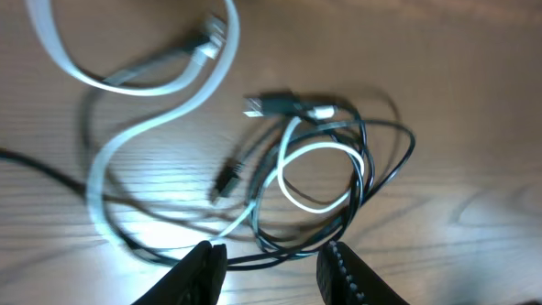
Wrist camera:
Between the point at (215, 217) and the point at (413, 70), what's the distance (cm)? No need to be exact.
~23 cm.
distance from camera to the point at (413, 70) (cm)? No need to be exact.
~28 cm.
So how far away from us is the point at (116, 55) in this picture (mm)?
~202 mm.
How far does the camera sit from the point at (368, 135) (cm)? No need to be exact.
~28 cm.
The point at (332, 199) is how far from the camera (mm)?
~288 mm.
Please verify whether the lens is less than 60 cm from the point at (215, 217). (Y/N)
Y.
